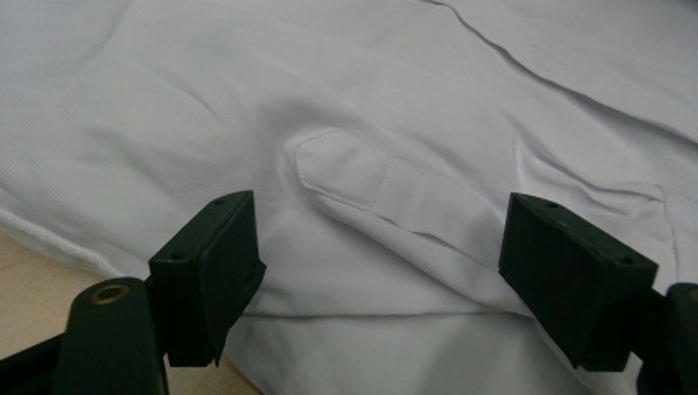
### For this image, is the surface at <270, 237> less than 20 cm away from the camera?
yes

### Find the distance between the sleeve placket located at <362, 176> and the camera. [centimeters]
Close to 10.2 cm.

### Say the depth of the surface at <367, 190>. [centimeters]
Roughly 10.1 cm.

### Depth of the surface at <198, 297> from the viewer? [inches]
Roughly 2.5 in.

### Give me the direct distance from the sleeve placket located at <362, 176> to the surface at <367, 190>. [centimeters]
Just about 0.4 cm.

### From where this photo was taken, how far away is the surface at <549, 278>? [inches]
It's roughly 3.0 in from the lens.

